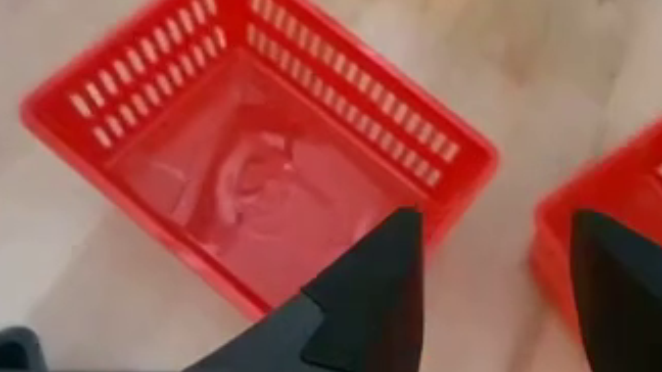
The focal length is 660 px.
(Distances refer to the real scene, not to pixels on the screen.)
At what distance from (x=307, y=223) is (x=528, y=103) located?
0.133 metres

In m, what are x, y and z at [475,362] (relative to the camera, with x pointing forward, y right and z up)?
(0.291, 0.064, -0.077)

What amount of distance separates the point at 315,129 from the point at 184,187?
0.065 m

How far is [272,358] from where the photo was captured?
0.064 meters

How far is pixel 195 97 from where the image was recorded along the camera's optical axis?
1.062 feet

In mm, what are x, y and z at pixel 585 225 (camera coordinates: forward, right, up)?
(95, 38, -6)

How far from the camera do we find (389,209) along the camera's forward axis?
31.2 centimetres

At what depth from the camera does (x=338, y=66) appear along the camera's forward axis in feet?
0.966

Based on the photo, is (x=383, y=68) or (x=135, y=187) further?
(x=135, y=187)

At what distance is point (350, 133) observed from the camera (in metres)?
0.322

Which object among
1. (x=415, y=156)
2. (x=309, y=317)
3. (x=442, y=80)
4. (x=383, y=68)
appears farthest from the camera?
(x=442, y=80)

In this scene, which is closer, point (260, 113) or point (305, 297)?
point (305, 297)

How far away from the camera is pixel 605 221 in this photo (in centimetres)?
9.5

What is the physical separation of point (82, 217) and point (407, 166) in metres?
0.142

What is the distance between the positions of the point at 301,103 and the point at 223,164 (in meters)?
0.047

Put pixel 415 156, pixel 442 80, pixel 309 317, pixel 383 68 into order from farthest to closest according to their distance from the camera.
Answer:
pixel 442 80, pixel 415 156, pixel 383 68, pixel 309 317

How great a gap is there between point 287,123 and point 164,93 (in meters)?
0.056

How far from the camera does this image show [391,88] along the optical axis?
0.280m

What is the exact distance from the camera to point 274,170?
31.5 centimetres

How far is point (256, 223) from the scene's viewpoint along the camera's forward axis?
1.003 feet

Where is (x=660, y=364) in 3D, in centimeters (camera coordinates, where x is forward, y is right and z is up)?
(6.9, 3.6, -2.0)

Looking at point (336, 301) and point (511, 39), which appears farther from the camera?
point (511, 39)

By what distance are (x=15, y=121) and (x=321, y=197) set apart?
5.45 inches
